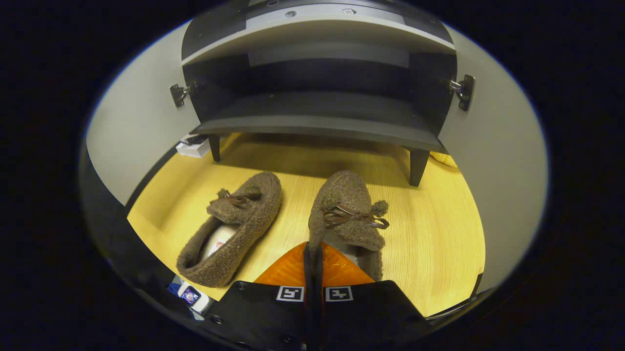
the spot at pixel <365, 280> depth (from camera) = 0.079 m
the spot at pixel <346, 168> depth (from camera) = 0.308 m
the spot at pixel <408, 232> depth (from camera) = 0.200 m
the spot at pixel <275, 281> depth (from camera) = 0.079 m
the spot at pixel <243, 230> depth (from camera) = 0.169 m
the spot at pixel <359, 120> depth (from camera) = 0.214 m
